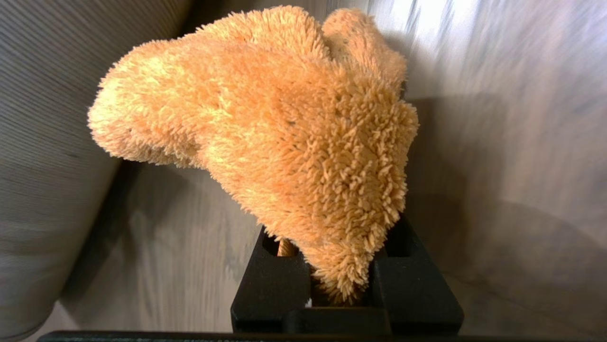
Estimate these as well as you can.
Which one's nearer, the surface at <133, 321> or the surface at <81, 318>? surface at <133, 321>
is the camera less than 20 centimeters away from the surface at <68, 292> No.
